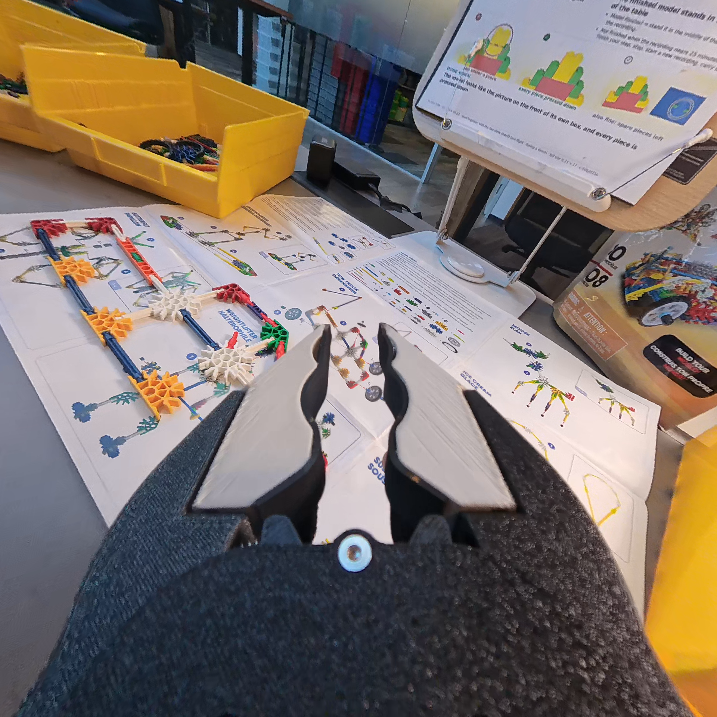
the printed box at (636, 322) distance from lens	35.6 cm
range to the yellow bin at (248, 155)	37.8 cm
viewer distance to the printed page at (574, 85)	31.6 cm
